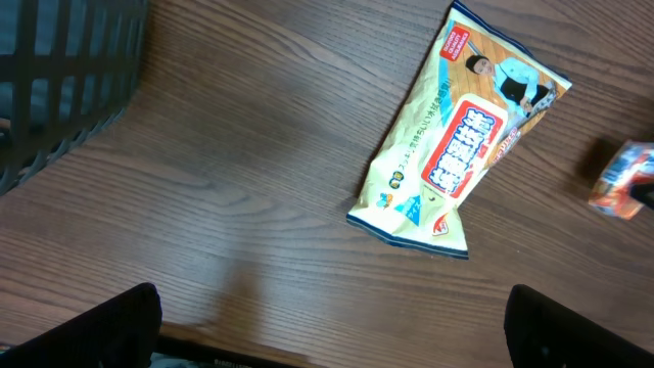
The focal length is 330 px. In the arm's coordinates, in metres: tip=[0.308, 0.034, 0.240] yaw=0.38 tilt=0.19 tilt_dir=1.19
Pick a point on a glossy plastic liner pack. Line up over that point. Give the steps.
Glossy plastic liner pack: pixel (484, 92)
Going straight down, the gripper lands at: (294, 140)
Offset right in the picture ≈ 0.172 m
Offset up in the picture ≈ 0.049 m
Picture right, in the arm's axes = (cos(yaw), sin(yaw)) = (cos(0.38), sin(0.38)) = (0.929, 0.371)
Picture up, in the arm's axes = (-sin(yaw), cos(yaw)) = (-0.371, 0.929)
Move = offset right · picture right + offset up · picture up = 0.172 · (0.929, 0.371) + 0.049 · (-0.371, 0.929) = (0.142, 0.109) m
Target = tip + move = (0.308, 0.034) + (0.142, 0.109) = (0.450, 0.143) m
Length of the move = √(0.142² + 0.109²) = 0.179 m
Lined up to begin with (within 0.02 m)? 0.179 ≥ 0.02, so no
